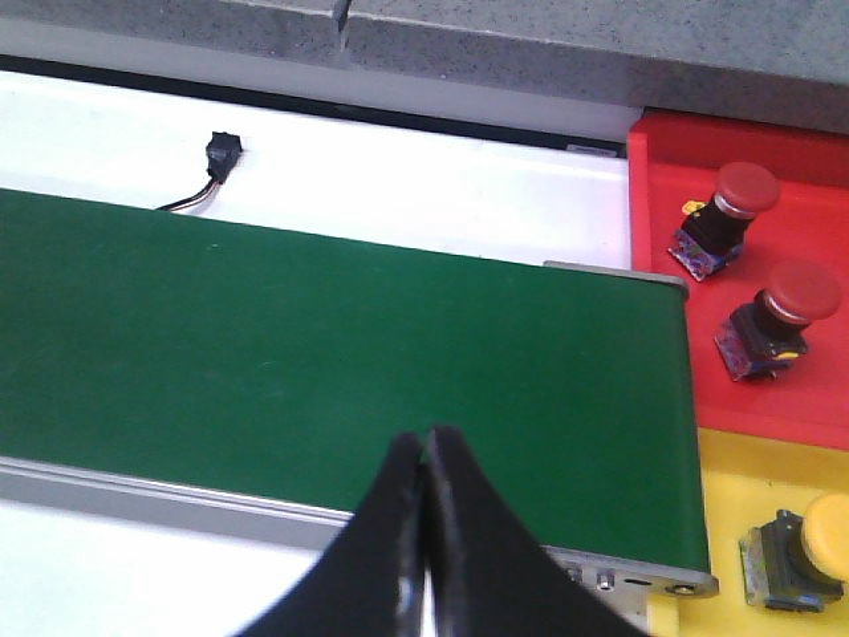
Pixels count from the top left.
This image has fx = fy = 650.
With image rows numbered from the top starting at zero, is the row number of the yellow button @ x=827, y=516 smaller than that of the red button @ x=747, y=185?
no
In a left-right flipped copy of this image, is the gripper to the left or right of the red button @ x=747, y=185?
right
